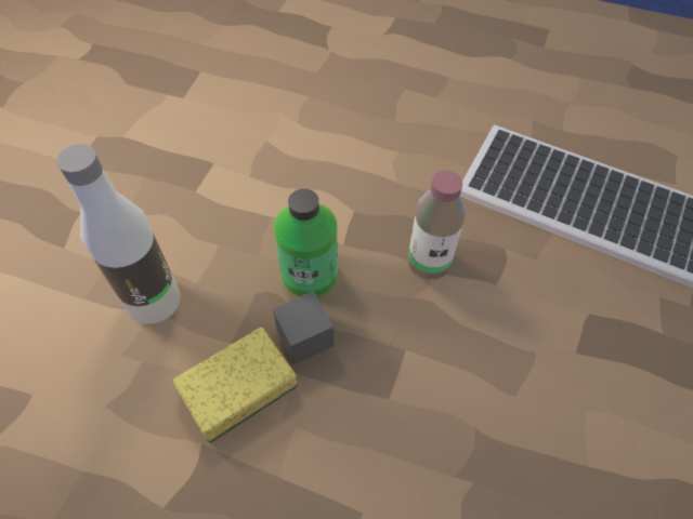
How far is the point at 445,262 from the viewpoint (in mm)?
655

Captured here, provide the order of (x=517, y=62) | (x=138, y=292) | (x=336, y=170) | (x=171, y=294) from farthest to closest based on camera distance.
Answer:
(x=517, y=62), (x=336, y=170), (x=171, y=294), (x=138, y=292)

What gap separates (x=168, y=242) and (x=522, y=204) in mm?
430

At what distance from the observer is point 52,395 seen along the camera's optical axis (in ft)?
1.974

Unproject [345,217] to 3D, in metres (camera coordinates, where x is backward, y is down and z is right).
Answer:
(-0.729, -0.051, -0.001)

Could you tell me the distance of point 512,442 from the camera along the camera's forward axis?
0.579 metres

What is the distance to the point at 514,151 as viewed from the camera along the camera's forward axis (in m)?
0.769

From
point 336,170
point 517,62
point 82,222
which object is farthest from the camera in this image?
point 517,62

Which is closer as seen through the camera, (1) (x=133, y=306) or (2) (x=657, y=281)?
(1) (x=133, y=306)

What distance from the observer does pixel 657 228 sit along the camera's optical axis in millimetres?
702

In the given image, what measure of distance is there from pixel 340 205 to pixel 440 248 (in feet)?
0.539

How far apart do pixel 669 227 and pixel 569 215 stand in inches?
4.64

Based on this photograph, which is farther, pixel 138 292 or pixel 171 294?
pixel 171 294

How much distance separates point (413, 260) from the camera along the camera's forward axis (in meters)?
0.670

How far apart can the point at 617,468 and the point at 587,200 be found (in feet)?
1.044

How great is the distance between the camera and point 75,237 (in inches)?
27.94

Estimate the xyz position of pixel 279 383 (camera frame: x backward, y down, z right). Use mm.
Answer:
(-578, 121, -65)

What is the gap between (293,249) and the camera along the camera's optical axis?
1.933ft

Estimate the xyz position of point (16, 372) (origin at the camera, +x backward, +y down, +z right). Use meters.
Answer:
(-0.615, 0.118, -0.343)

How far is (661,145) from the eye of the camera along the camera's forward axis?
80.1 cm

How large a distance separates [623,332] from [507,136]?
0.293m

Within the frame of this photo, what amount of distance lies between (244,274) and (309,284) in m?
0.088
